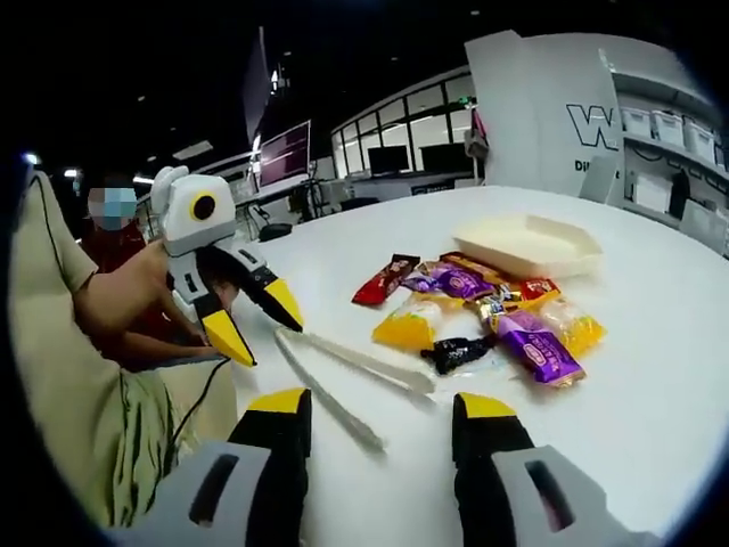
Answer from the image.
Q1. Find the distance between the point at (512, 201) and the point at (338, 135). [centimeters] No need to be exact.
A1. ~597 centimeters

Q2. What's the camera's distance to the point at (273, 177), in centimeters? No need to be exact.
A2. ~89 centimeters

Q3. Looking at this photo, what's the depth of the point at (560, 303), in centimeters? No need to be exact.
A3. ~15 centimeters

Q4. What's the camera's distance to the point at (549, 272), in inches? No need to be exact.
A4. ~8 inches

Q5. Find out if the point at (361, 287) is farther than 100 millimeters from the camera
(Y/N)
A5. Y

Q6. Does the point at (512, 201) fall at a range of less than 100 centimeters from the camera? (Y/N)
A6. Y

